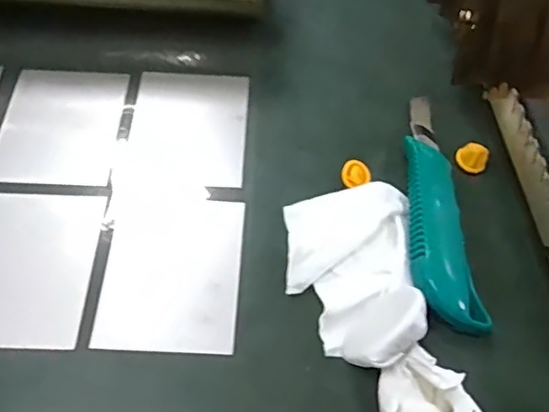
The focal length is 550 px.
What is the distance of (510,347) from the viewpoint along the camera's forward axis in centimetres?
32.1

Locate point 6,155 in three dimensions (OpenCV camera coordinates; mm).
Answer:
(-180, -34, 377)

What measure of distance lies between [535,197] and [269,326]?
18.0 centimetres

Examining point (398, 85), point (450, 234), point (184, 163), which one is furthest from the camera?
point (398, 85)

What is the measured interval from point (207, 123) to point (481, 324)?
0.224 metres

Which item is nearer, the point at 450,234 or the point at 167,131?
the point at 450,234

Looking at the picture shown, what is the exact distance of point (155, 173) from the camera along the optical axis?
0.374 meters

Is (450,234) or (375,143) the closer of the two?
(450,234)

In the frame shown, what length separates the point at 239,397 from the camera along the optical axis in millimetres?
303

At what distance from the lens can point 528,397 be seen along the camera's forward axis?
303 mm

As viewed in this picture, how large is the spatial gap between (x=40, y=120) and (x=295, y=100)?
181mm

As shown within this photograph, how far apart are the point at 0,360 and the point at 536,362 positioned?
0.299m

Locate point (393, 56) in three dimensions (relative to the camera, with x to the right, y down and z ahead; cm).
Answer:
(9.4, -11.8, 43.5)

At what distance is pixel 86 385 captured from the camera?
30.0cm

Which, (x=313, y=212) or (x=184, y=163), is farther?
(x=184, y=163)

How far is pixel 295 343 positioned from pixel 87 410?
0.116 meters

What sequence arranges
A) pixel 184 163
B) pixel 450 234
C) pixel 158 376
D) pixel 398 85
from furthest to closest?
pixel 398 85 → pixel 184 163 → pixel 450 234 → pixel 158 376

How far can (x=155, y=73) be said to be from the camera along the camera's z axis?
418mm

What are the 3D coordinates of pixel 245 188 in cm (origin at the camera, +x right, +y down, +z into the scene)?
(-1.9, -1.1, 36.7)

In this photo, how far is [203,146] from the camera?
1.263 ft

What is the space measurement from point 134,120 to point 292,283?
0.552ft

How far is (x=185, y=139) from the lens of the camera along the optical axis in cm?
38.8

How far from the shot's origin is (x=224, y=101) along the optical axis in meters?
0.405
